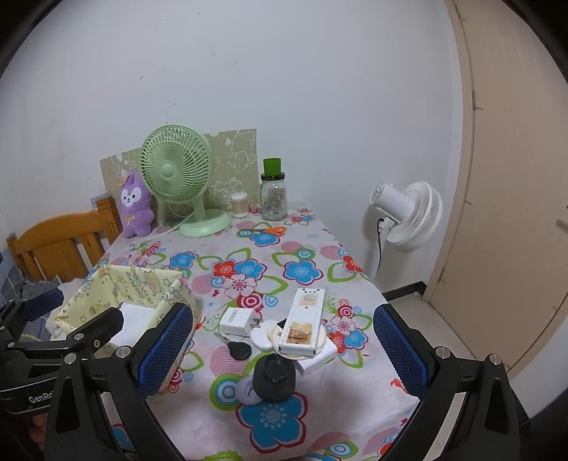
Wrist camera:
pixel column 448, row 296 camera distance: 103.5 centimeters.
pixel column 210, row 398 distance from viewpoint: 21.7 centimeters.
estimated depth of pixel column 179, row 103: 54.9 centimeters.
pixel column 114, row 190 distance to camera: 62.3 centimeters.
estimated 3D distance, pixel column 114, row 190 to pixel column 353, row 379: 89.9 centimeters.
farther from viewpoint pixel column 408, row 343 vs pixel column 353, row 379: Pixel column 353, row 379.
